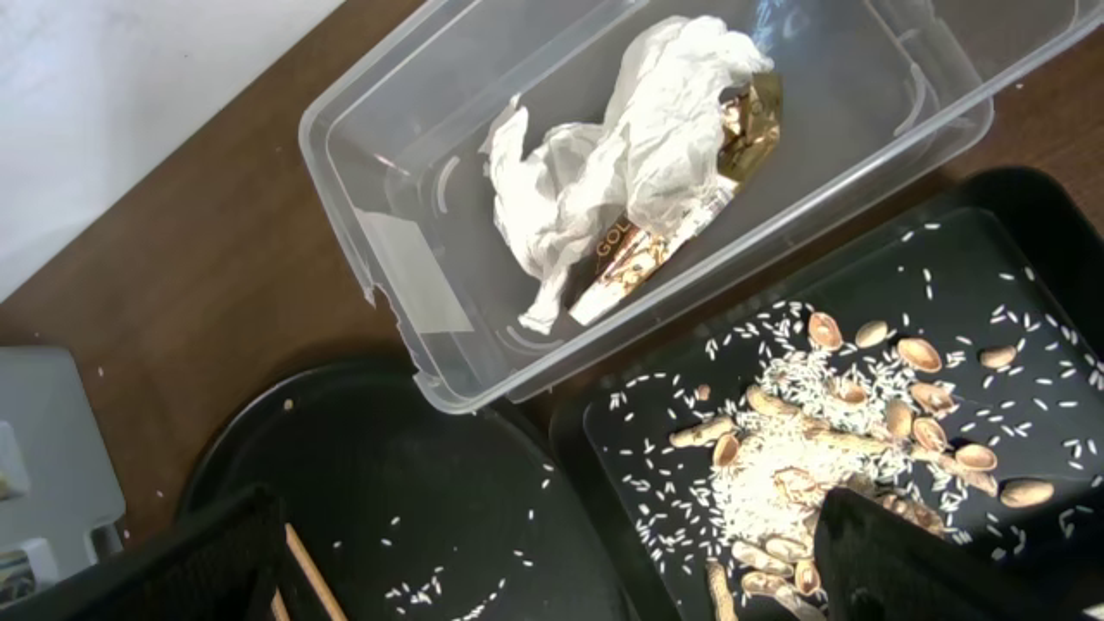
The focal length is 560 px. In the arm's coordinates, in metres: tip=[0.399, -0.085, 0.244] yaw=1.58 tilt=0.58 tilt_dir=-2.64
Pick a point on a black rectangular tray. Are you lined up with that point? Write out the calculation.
Black rectangular tray: at (1006, 226)
Going straight down, the gripper lands at: (673, 400)
Error right in the picture ~ 0.170 m
Error up in the picture ~ 0.092 m
Picture right, in the arm's axes = (cos(yaw), sin(yaw)) = (cos(1.58), sin(1.58)) = (-0.009, 1.000)
Picture up, in the arm's axes = (-sin(yaw), cos(yaw)) = (-1.000, -0.009)
Move = error right * picture right + error up * picture up = 0.170 * (-0.009, 1.000) + 0.092 * (-1.000, -0.009) = (-0.094, 0.169) m
Goal = tip + move = (0.399, -0.085) + (-0.094, 0.169) = (0.305, 0.084) m
Distance to move = sqrt((-0.094)**2 + 0.169**2) = 0.193 m
Lined up (within 0.02 m)? 0.193 >= 0.02, so no
